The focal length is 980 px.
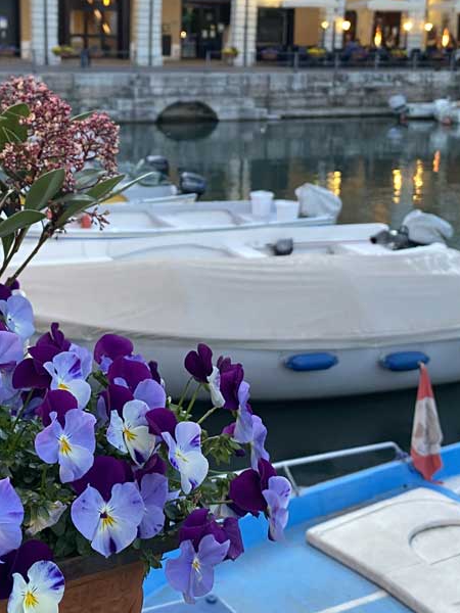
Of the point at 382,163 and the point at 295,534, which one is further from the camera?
the point at 382,163

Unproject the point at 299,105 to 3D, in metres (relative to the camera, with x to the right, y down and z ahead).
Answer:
(2.51, -7.29, 35.44)

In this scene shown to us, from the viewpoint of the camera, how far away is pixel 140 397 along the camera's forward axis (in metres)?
1.88

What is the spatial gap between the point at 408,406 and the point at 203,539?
8611 mm

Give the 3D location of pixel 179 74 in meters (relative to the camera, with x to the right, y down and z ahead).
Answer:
(-1.71, -7.91, 32.91)

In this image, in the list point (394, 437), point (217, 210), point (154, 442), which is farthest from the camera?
point (217, 210)

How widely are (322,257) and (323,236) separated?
3070mm

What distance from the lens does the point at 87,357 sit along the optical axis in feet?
6.22

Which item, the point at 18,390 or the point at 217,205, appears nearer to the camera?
the point at 18,390

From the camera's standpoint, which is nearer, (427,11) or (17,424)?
(17,424)

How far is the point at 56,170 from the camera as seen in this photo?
205 cm

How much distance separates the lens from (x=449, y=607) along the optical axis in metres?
5.33

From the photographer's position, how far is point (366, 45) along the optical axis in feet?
139

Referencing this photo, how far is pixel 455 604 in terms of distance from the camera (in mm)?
5350

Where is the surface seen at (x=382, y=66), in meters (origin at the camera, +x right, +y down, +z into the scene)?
(5.94, -9.33, 38.05)

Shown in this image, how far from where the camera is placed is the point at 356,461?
9.12 meters

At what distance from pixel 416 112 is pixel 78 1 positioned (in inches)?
545

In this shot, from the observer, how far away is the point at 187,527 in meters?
1.76

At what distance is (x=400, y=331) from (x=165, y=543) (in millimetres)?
8205

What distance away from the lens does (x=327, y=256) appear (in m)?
10.0

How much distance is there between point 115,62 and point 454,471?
31356 millimetres

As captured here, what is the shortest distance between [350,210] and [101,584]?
1981 cm

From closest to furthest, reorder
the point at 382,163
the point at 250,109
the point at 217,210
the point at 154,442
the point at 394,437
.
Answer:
the point at 154,442, the point at 394,437, the point at 217,210, the point at 382,163, the point at 250,109
